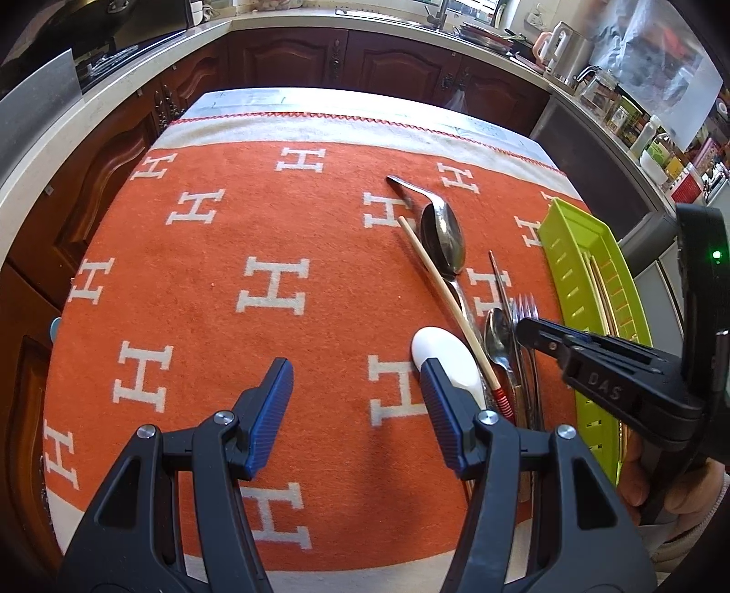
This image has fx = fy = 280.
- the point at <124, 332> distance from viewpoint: 148mm
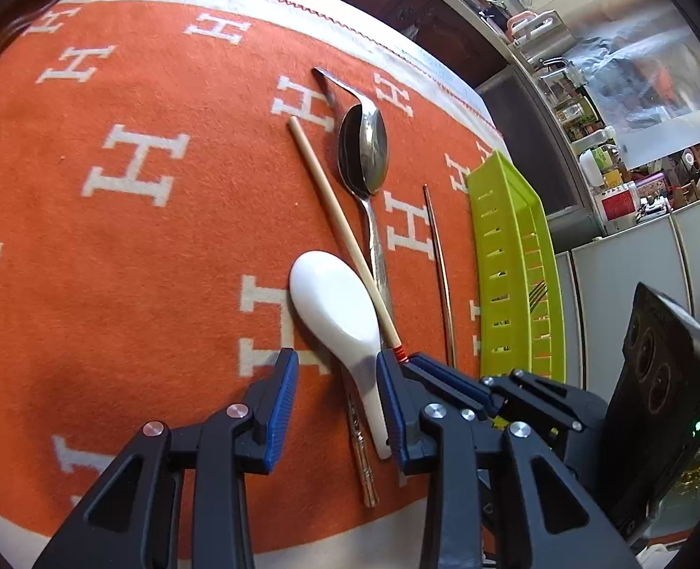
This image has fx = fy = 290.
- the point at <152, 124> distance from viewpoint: 108mm
